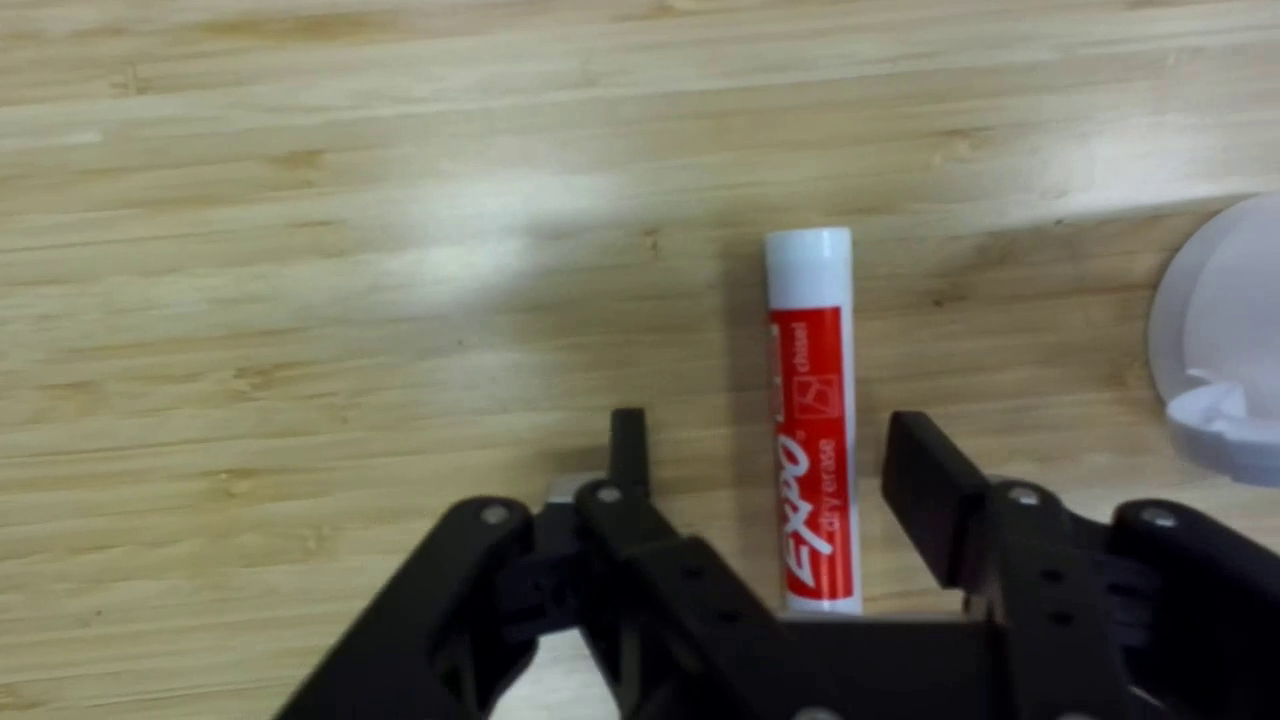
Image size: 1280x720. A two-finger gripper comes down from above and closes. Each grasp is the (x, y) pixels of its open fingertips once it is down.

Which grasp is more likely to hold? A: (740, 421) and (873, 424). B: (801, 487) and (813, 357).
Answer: A

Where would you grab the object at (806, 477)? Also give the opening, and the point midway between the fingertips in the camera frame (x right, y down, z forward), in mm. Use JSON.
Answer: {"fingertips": [[720, 426], [894, 413]], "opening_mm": 39, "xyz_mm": [37, 13, 163]}

